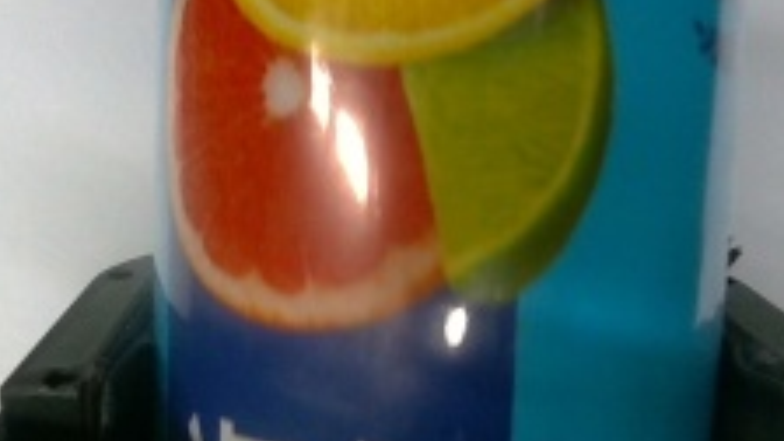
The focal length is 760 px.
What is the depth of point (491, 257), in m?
0.065
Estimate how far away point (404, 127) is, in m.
0.065
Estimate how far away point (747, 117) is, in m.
0.168
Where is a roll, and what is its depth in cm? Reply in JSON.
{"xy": [449, 204], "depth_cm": 6.5}
